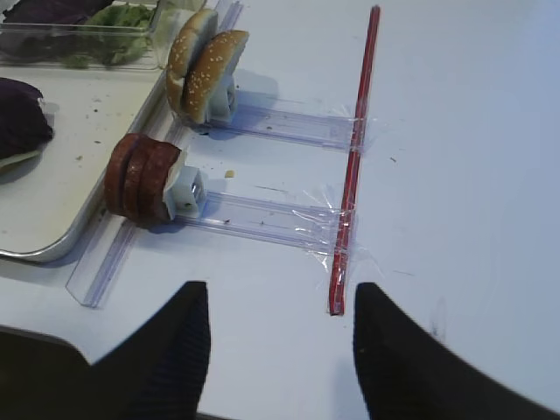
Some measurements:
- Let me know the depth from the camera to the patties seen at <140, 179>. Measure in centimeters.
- 29.6 centimeters.
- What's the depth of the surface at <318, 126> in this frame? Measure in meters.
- 0.406 meters.
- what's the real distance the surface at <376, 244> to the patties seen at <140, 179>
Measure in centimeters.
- 18.1 centimeters.
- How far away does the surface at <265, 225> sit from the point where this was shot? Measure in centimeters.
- 33.9 centimeters.
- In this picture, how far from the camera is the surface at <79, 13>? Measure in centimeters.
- 45.1 centimeters.
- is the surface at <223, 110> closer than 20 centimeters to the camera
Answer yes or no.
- No.
